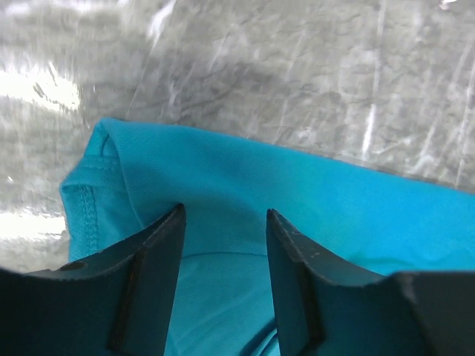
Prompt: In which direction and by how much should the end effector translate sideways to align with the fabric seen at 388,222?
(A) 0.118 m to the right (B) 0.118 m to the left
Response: (A)

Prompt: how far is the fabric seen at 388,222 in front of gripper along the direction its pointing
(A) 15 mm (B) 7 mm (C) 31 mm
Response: (C)

